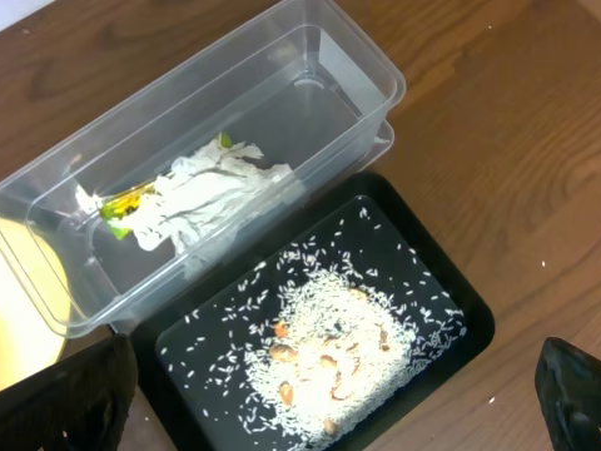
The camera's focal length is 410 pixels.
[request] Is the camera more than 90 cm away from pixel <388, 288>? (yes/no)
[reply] no
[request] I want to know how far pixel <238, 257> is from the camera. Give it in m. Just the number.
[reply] 0.39
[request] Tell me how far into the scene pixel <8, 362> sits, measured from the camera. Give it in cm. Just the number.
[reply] 38
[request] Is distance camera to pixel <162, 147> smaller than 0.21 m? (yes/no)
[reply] no
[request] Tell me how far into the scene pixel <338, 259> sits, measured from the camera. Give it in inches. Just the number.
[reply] 15
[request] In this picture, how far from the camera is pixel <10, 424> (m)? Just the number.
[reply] 0.06
